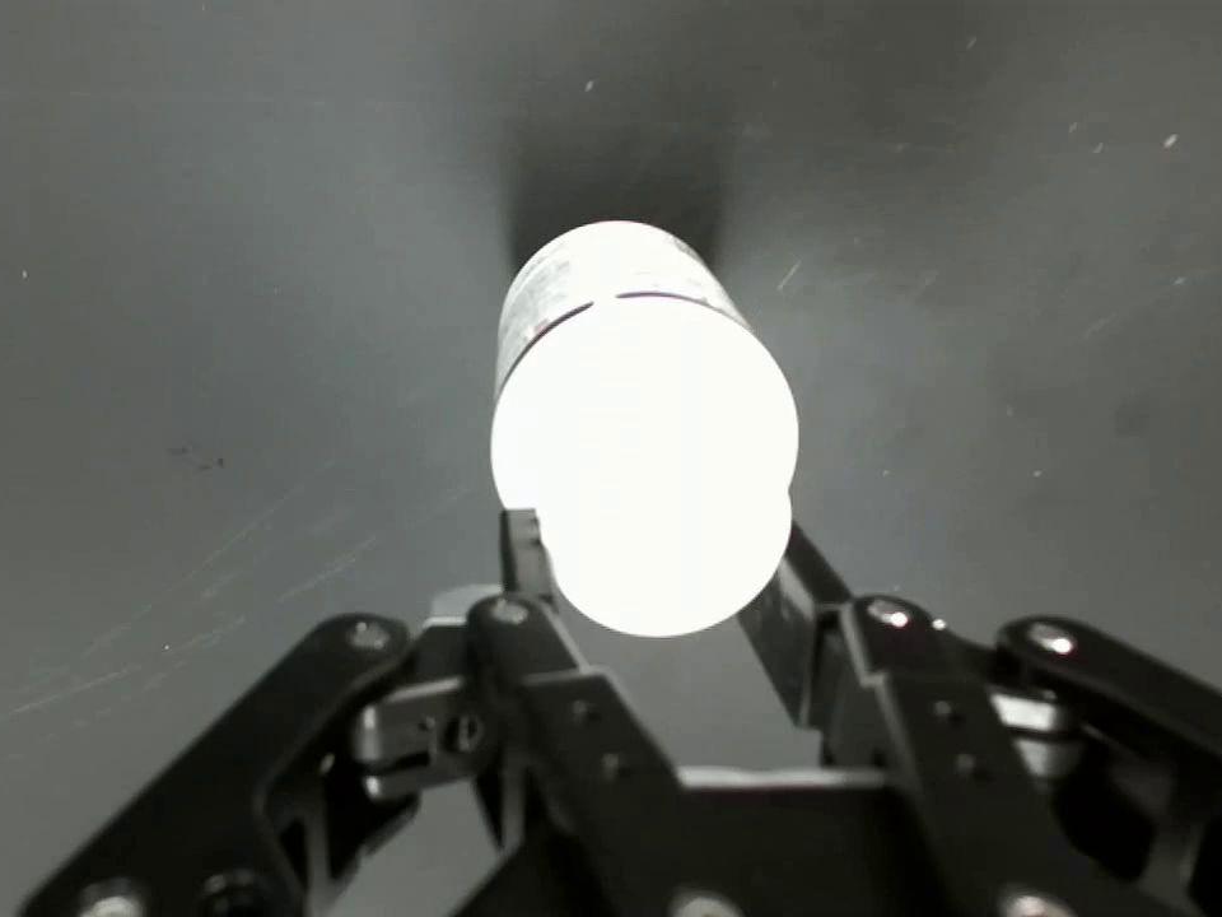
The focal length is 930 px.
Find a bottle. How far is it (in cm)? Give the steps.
Location: (644, 437)
Opposite edges: (519, 507), (765, 349)
Size in pixels = √((765 − 519)² + (507 − 349)²) = 292 px
True size ≈ 4.7 cm
Depth = focal length × true size ÷ size in pixels = 930 × 4.7 ÷ 292 = 15.0 cm
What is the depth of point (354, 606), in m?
0.330
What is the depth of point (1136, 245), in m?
0.233
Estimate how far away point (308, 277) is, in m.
0.275
